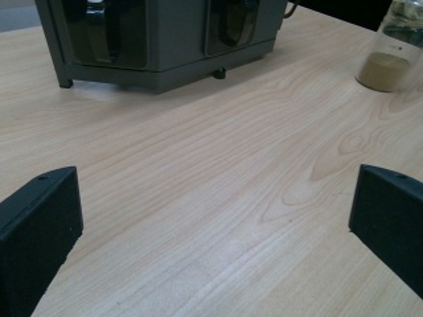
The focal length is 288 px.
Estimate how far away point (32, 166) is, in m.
0.274
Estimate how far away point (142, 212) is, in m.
0.246
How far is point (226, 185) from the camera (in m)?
0.276
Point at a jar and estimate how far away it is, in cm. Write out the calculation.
Location: (402, 42)
Edge pixels: (380, 27), (421, 53)
Apparent size = √((421 - 380)² + (53 - 27)²) = 49 px
Actual size ≈ 6.6 cm
Depth = focal length · actual size / apparent size = 288 · 6.6 / 49 = 38.8 cm
